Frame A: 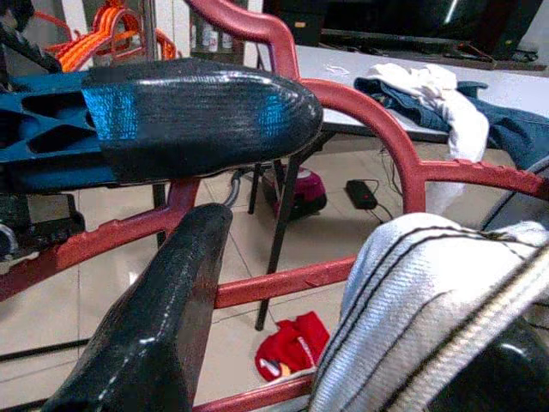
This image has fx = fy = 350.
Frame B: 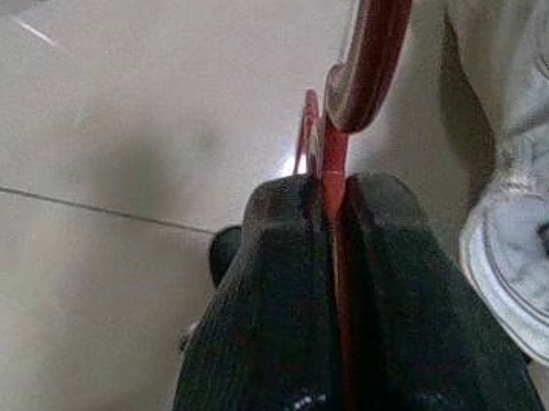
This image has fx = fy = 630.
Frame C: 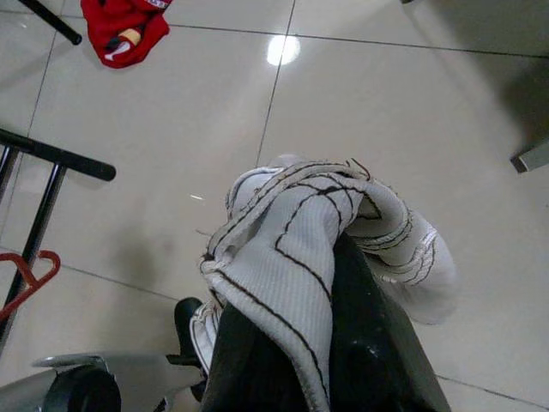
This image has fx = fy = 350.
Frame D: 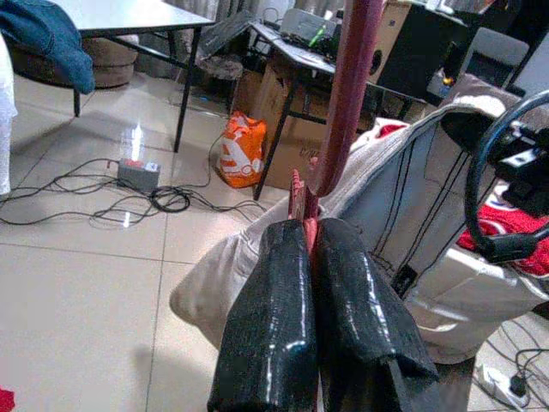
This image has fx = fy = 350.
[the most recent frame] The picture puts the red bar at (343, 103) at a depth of 69 millimeters.
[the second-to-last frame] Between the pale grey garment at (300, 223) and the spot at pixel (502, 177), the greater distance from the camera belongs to the spot at pixel (502, 177).
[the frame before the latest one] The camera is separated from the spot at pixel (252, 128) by 672 millimeters.
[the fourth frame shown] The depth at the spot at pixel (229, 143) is 1611 millimeters.
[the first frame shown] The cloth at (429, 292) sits 59 millimeters from the camera.
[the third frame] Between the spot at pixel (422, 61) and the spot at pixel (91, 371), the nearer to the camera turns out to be the spot at pixel (91, 371).
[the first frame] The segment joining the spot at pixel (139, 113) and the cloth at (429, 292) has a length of 80 millimeters.
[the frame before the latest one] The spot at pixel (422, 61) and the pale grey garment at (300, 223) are 667 millimeters apart.
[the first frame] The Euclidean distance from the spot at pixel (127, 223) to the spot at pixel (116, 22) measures 483 millimeters.
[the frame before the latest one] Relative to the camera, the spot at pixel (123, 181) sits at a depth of 713 millimeters.
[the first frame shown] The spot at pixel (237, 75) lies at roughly 97 millimeters from the camera.
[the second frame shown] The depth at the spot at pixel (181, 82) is 623 millimeters.
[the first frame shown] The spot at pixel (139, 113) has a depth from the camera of 90 millimeters.
